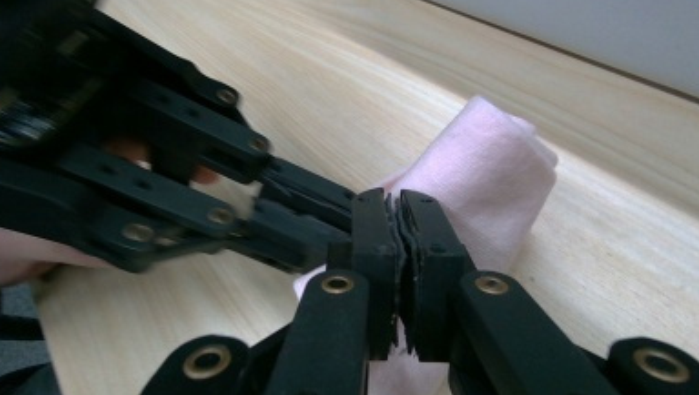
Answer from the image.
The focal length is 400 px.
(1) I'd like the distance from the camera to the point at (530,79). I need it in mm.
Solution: 172
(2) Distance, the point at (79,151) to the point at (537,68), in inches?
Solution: 6.9
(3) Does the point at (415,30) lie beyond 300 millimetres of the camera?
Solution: No
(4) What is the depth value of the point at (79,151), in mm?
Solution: 107
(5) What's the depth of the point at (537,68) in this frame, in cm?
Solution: 17.3
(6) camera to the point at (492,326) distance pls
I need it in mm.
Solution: 57
